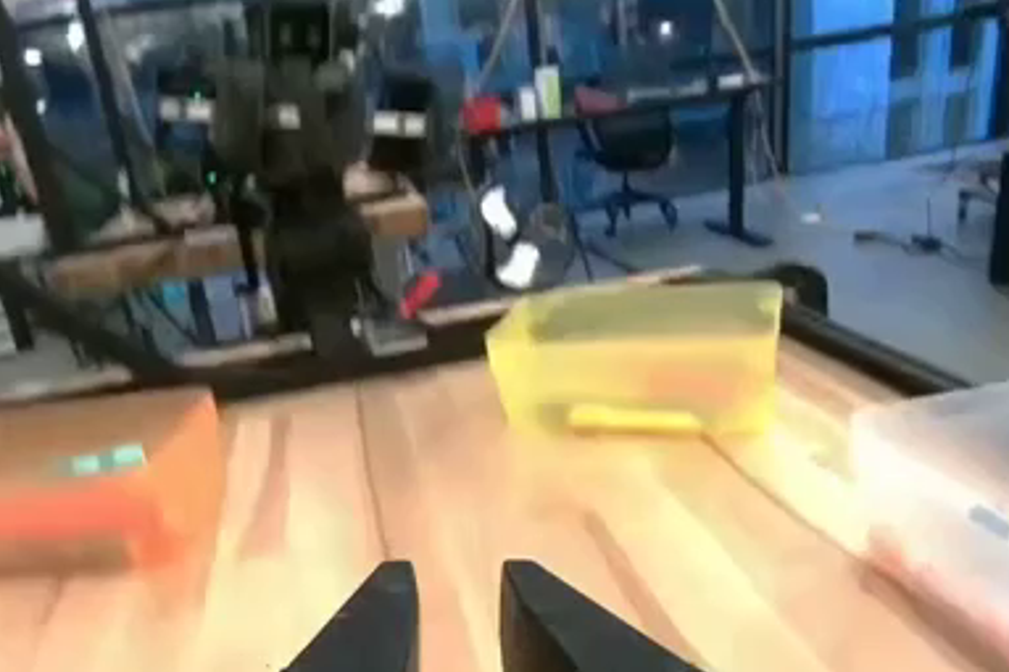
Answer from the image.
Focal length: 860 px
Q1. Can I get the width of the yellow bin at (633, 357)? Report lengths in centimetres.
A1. Looks like 17.8 centimetres.

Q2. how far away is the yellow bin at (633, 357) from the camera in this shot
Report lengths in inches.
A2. Its depth is about 21.3 inches.

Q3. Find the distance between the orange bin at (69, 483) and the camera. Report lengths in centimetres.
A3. That's 48.5 centimetres.

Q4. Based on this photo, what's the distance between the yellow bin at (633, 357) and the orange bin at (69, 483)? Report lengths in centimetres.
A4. Roughly 34.9 centimetres in a straight line.

